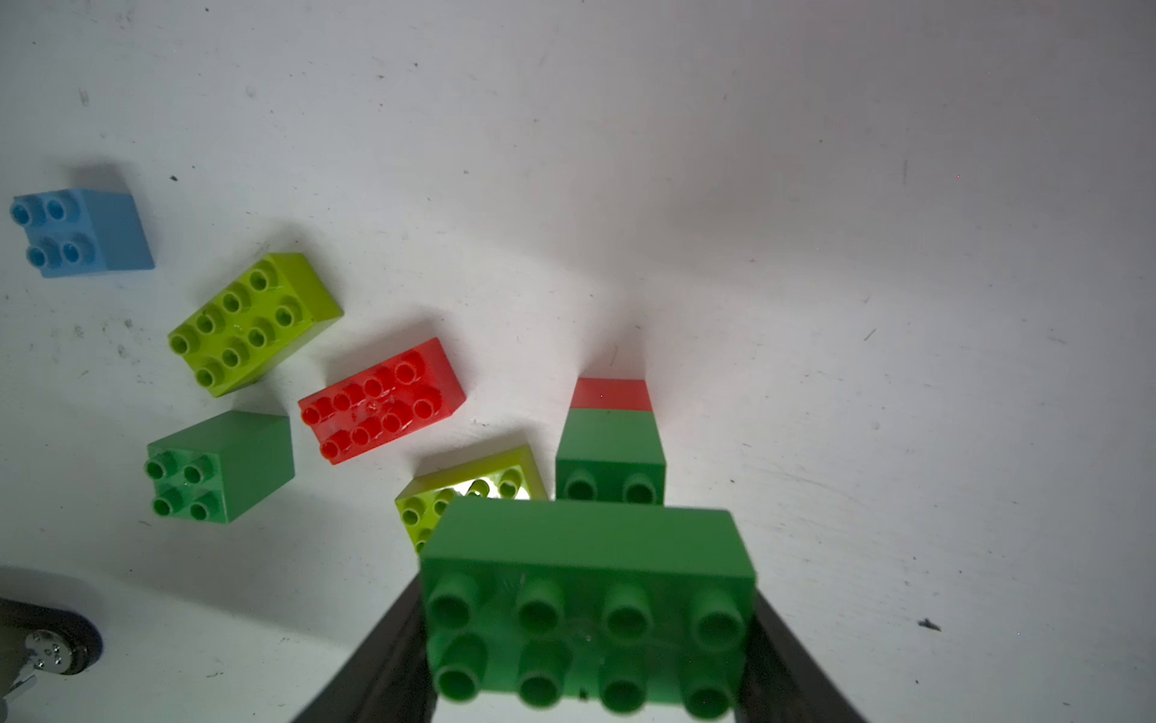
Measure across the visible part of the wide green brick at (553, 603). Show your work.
True size ≈ 5.6 cm
Edges: (423, 594), (751, 617)
Size in the image = √((751 - 423)² + (617 - 594)²) = 329 px
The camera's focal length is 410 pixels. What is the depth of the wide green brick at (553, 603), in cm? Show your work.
Distance = focal length × true size / size in the image = 410 × 5.6 / 329 = 7.0 cm
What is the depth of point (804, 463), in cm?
19.3
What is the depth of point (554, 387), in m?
0.191
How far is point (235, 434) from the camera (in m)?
0.183
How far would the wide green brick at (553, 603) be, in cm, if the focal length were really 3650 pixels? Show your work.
Distance = focal length × true size / size in the image = 3650 × 5.6 / 329 = 62.1 cm
